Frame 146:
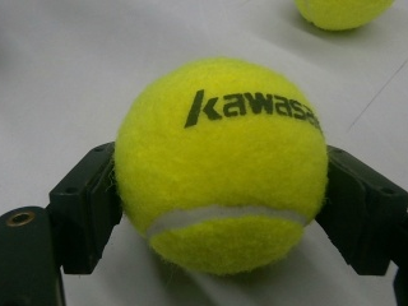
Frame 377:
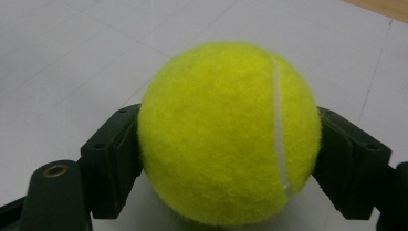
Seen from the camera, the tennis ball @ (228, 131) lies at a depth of 5 centimeters.
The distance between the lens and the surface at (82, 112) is 13 centimeters.
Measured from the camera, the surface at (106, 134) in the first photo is 14 centimeters away.
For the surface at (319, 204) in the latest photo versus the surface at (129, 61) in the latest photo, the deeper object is the surface at (129, 61) in the latest photo.
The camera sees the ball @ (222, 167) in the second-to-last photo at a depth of 6 centimeters.
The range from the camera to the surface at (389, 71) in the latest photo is 17 centimeters.
